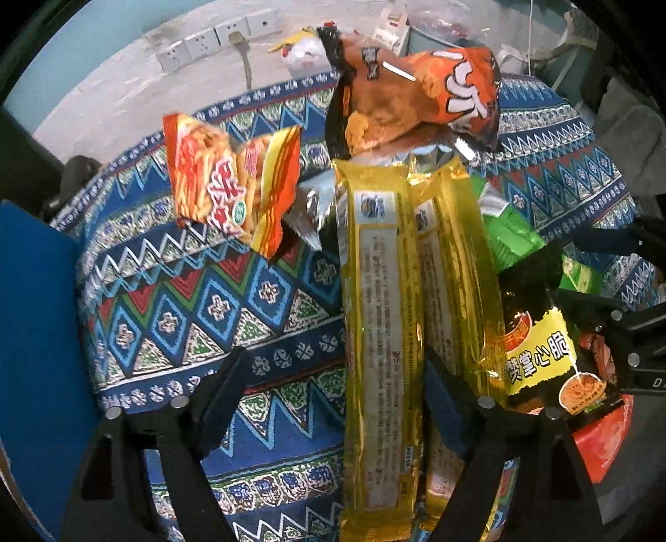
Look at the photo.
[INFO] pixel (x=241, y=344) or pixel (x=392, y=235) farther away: pixel (x=241, y=344)
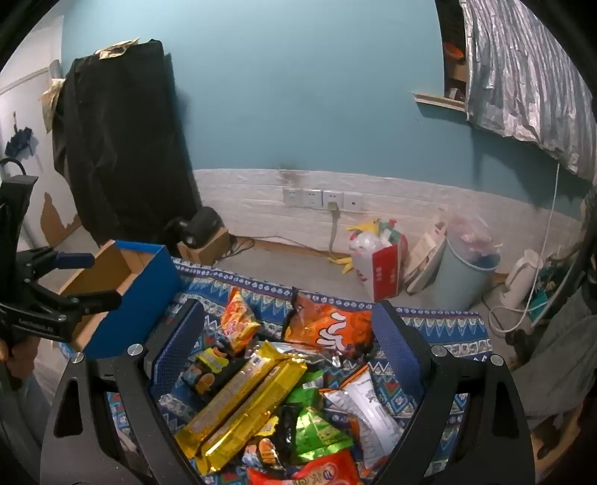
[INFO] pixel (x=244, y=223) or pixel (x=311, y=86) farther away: pixel (x=244, y=223)
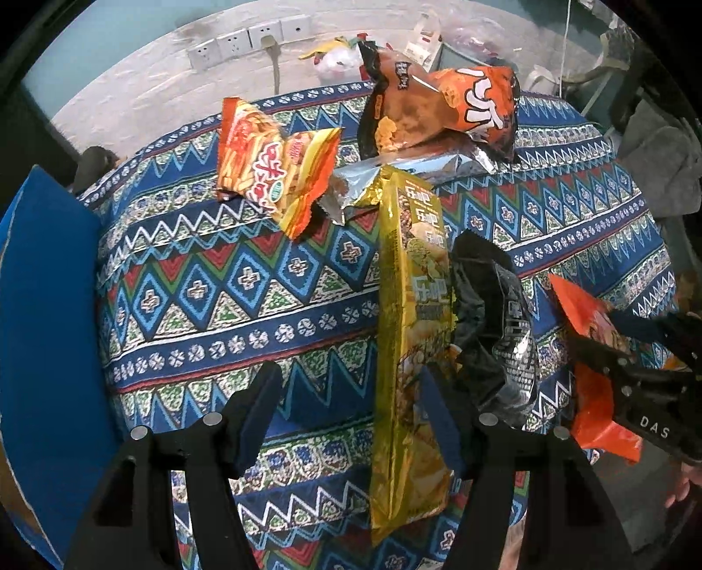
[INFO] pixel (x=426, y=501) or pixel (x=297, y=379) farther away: pixel (x=297, y=379)
